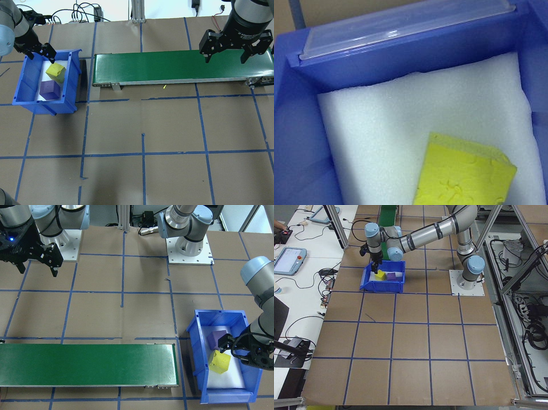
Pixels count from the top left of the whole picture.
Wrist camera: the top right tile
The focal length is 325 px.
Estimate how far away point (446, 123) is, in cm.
27.7
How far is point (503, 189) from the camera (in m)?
0.220
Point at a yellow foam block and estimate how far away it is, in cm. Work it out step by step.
Location: (462, 189)
Edge pixels: (418, 179), (505, 199)
Span in the image = sqrt((505 - 418)^2 + (199 - 179)^2) = 89 px
Real span: about 6.0 cm
Depth = focal length * real span / span in the image = 325 * 6.0 / 89 = 21.9 cm
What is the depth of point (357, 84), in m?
0.278
